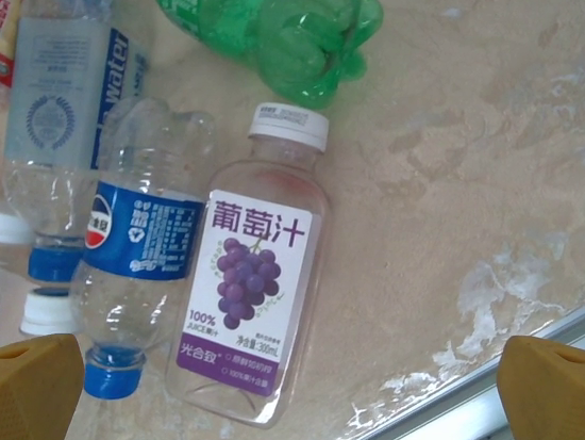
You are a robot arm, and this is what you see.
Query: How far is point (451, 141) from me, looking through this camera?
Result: The range from the camera to point (451, 141) is 22.5 centimeters.
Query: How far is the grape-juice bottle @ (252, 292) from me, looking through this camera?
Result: The range from the camera to the grape-juice bottle @ (252, 292) is 20.7 centimeters.
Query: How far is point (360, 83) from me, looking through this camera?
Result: The range from the camera to point (360, 83) is 23.4 centimeters.
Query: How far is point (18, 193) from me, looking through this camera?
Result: The range from the camera to point (18, 193) is 22.1 centimeters.
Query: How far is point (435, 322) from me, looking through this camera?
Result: The range from the camera to point (435, 322) is 22.8 centimeters.
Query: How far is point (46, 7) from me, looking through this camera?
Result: The range from the camera to point (46, 7) is 21.3 centimeters.
